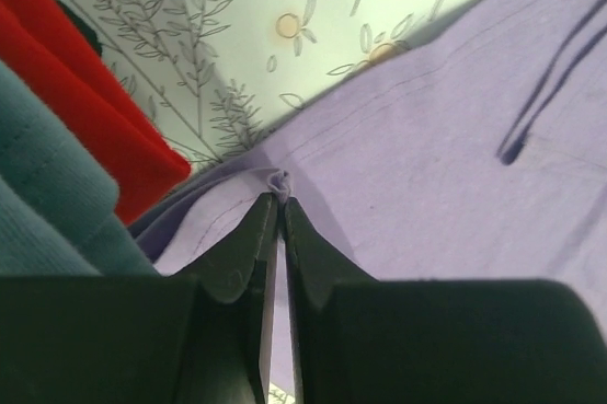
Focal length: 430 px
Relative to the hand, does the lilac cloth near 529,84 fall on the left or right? right
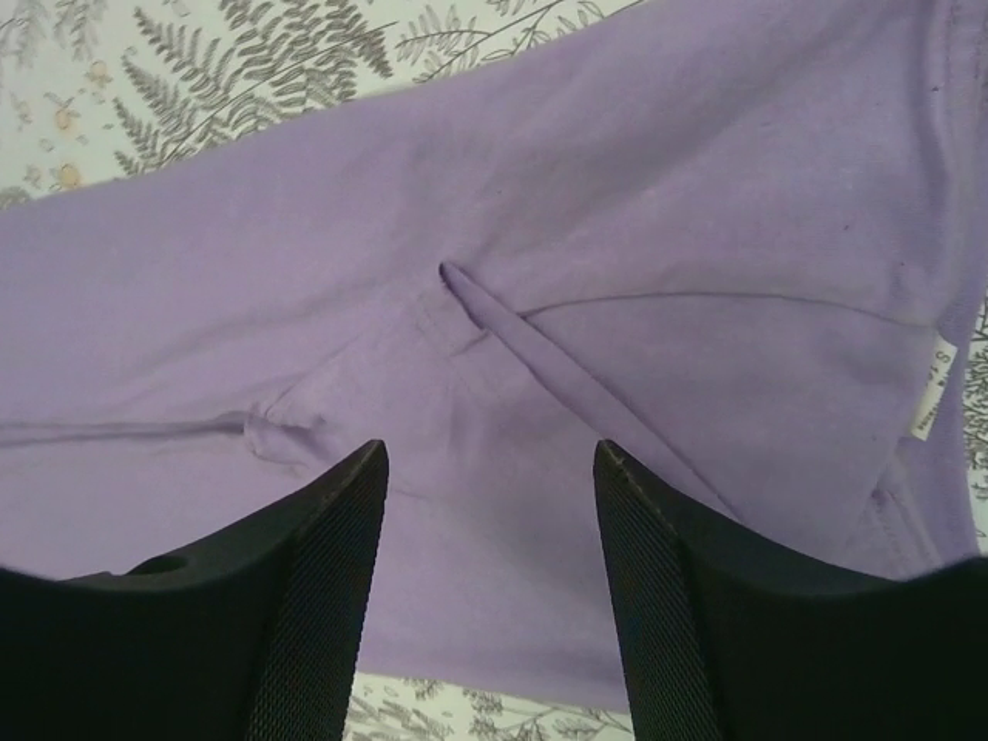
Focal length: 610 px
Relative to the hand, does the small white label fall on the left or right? right
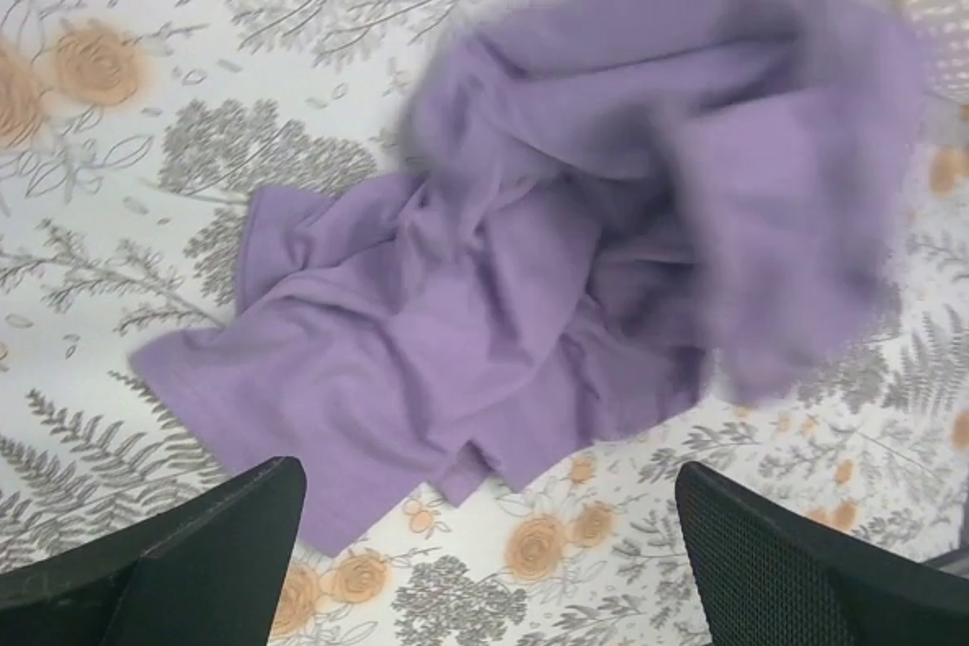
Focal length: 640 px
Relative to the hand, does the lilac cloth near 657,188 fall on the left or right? right
